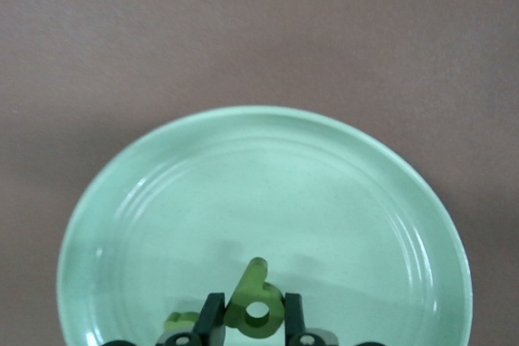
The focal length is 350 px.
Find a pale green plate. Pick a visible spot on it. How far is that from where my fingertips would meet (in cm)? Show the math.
Where the fingertips would meet: at (253, 326), depth ~ 16.4 cm
Pale green plate: at (227, 186), depth ~ 17.7 cm
Forward = object depth - fingertip depth = 17.7 - 16.4 = 1.3 cm
Right of the fingertips ~ -1.4 cm
Down from the fingertips ~ -6.6 cm
Total distance = sqrt(forward**2 + right**2 + down**2) = sqrt(1.3**2 + (-1.4)**2 + (-6.6)**2) = 6.9 cm
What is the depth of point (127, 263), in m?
0.187
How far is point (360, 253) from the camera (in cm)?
18.0
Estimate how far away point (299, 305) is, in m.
0.148
